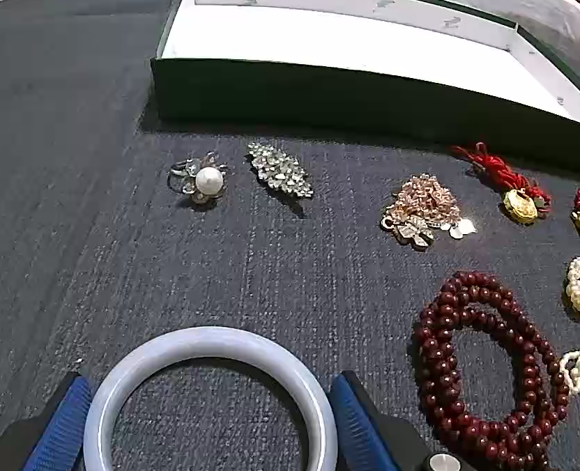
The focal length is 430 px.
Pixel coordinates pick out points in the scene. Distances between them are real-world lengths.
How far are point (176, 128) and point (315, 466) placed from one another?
166 mm

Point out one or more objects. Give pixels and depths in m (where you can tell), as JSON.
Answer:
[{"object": "dark red bead strand", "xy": [484, 369]}, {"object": "crystal brooch", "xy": [279, 168], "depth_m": 0.179}, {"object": "pearl ring", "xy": [201, 179]}]

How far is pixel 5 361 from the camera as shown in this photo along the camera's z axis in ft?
0.364

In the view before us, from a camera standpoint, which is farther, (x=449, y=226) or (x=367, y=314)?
(x=449, y=226)

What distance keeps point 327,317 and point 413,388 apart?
0.124 feet

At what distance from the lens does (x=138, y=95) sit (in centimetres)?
22.4

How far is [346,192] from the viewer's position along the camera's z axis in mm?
187

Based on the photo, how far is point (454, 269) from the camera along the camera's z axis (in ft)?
0.546

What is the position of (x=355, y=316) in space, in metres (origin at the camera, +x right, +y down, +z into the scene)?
(0.023, 0.027, 0.144)

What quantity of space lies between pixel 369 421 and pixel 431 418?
42 millimetres

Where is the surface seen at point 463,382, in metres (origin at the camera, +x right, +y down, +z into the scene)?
(0.061, 0.048, 0.133)

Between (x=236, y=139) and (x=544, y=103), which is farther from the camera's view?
(x=544, y=103)

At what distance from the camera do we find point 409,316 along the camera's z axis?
148 mm

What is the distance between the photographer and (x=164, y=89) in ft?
0.633

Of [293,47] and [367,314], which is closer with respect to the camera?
[367,314]

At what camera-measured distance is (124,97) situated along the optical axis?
221 mm

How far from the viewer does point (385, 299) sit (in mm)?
152

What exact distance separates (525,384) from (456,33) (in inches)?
14.29
